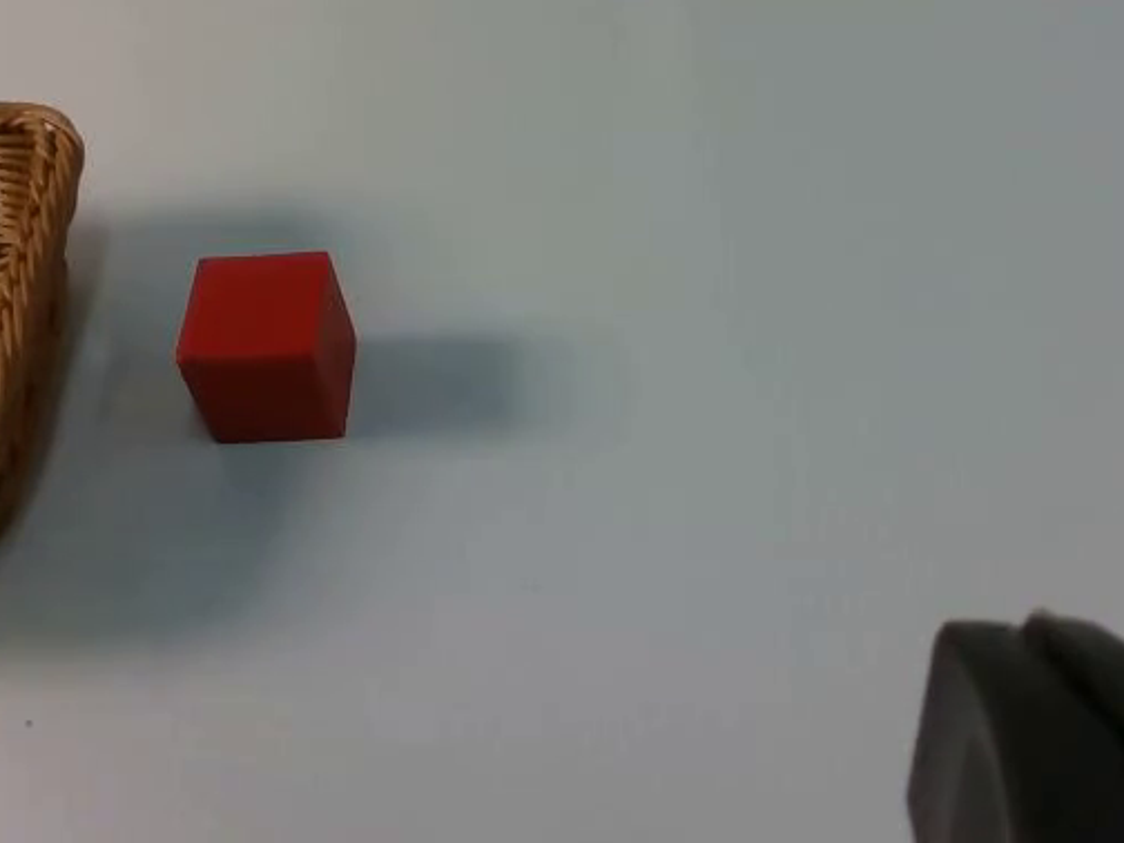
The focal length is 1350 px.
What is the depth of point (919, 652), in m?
0.419
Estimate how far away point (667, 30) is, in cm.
63.5
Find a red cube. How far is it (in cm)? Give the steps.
Pixel: (266, 353)
Endpoints: (262, 257), (270, 437)
Size in the image = sqrt((270 - 262)^2 + (437 - 257)^2) = 180 px
True size ≈ 6.6 cm
Distance = focal length * true size / size in the image = 1350 * 6.6 / 180 = 49.5 cm
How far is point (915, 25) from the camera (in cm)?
61.3
